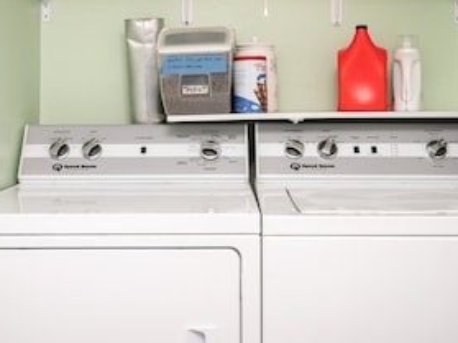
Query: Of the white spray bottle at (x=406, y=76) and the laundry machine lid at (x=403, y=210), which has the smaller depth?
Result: the laundry machine lid
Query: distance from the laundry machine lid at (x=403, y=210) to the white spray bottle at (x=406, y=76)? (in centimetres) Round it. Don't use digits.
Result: sixty-eight centimetres
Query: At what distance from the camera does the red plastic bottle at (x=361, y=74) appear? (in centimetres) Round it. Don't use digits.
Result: two hundred nineteen centimetres
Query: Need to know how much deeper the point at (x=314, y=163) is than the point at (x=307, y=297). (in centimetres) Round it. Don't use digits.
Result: fifty-two centimetres
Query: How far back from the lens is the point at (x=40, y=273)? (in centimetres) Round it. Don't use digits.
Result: one hundred fifty-three centimetres
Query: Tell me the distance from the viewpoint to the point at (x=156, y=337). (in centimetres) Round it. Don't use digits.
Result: one hundred fifty-three centimetres
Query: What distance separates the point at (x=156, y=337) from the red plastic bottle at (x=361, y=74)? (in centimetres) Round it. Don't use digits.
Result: one hundred three centimetres
